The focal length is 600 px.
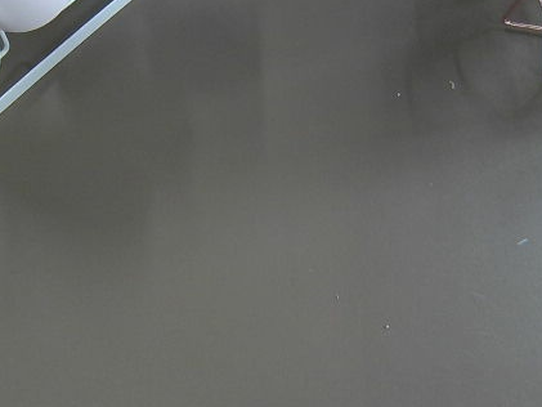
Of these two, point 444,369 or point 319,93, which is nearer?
point 444,369

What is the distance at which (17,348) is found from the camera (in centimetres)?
40.1

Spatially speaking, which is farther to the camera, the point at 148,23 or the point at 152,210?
the point at 148,23

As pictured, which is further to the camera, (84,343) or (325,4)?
(325,4)

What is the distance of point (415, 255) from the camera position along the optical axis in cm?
44.8

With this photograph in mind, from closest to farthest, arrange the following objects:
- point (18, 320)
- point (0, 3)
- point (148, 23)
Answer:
point (0, 3) → point (18, 320) → point (148, 23)

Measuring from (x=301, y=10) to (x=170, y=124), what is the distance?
5.65 inches

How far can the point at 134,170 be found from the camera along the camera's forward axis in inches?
17.44

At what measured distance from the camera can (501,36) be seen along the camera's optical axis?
0.506 m

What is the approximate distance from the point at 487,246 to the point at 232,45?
25.1 cm

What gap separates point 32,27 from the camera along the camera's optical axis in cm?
37.9

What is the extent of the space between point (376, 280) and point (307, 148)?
0.113 m

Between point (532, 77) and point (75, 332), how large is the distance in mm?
409

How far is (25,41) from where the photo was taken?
0.460 metres

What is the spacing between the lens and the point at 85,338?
16.03 inches

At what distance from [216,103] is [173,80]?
38mm

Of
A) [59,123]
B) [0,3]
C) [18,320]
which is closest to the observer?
[0,3]

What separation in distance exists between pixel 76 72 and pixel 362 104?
0.221 meters

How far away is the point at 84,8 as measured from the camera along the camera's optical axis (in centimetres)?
47.3

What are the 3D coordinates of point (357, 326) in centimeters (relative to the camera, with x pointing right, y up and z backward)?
(6.2, -8.9, -42.9)

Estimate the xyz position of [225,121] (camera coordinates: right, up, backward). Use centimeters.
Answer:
(-3.4, 6.2, -46.1)

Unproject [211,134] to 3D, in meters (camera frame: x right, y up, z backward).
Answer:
(-0.045, 0.052, -0.457)

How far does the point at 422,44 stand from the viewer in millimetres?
496
